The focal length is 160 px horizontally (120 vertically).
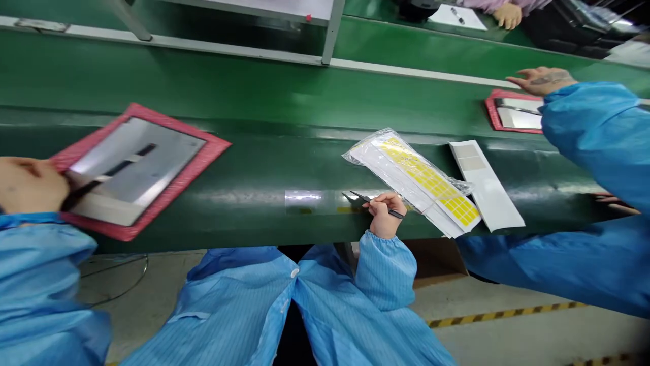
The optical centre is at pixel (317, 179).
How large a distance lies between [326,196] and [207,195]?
239 millimetres

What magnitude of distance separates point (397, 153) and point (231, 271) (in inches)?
20.62

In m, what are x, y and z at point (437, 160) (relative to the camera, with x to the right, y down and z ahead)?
(0.325, -0.067, 0.426)

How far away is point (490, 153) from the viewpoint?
45.8 cm

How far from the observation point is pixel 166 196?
29.6cm

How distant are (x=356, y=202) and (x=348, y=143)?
18.8 cm

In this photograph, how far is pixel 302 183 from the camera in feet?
1.131

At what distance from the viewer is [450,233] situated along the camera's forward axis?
36.0cm

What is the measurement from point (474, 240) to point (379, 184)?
51.7 centimetres

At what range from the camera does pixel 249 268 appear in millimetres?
349

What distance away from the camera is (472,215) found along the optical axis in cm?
37.5

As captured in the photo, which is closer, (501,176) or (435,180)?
(435,180)

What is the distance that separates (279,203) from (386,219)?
211 millimetres

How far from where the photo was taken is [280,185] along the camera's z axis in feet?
1.100

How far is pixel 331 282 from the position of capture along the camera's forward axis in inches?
14.19

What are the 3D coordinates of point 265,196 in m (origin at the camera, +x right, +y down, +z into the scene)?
(-0.109, 0.046, 0.330)

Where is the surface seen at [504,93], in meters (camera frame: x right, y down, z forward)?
(0.597, -0.363, 0.501)

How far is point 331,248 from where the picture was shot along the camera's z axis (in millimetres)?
483

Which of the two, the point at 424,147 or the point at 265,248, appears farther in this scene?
the point at 424,147

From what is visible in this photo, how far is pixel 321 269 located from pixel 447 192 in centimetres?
39.1
